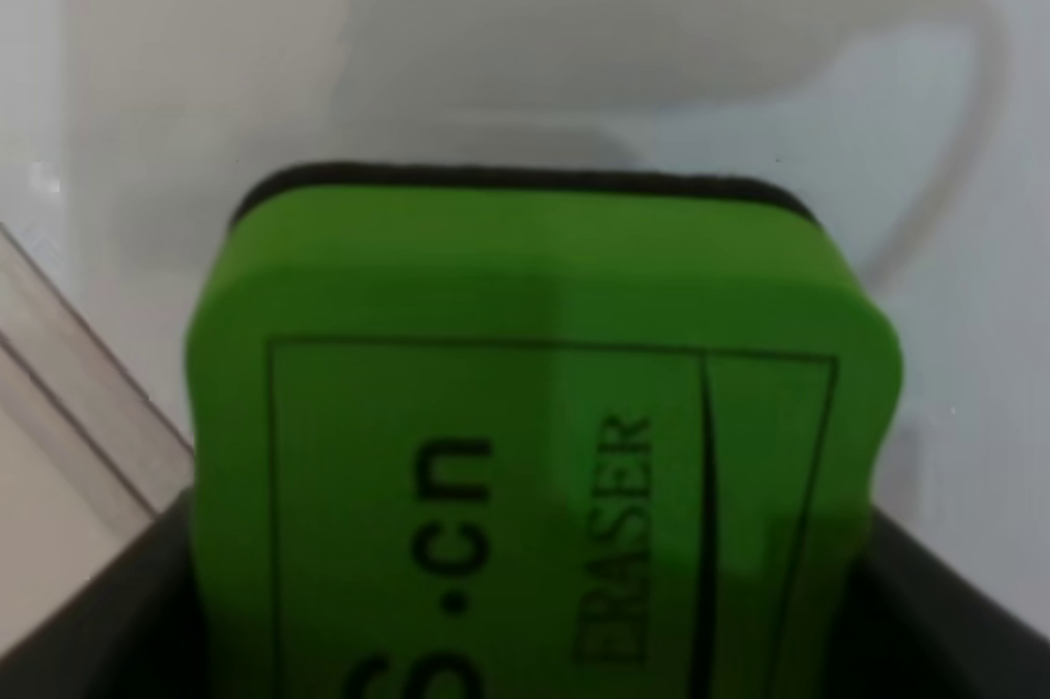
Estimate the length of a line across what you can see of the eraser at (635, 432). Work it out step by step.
Physical size ≈ 5.5 cm
Endpoints: (194, 432), (884, 432)
Size in pixels = 884 − 194 = 690 px
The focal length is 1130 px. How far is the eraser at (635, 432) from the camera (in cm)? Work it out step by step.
Distance = focal length × physical size ÷ size in pixels = 1130 × 5.5 ÷ 690 = 9.0 cm
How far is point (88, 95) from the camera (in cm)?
16.9
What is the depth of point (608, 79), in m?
0.18
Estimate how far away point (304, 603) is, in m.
0.09
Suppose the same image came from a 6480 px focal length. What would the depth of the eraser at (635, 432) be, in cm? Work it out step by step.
Distance = focal length × physical size ÷ size in pixels = 6480 × 5.5 ÷ 690 = 51.7 cm
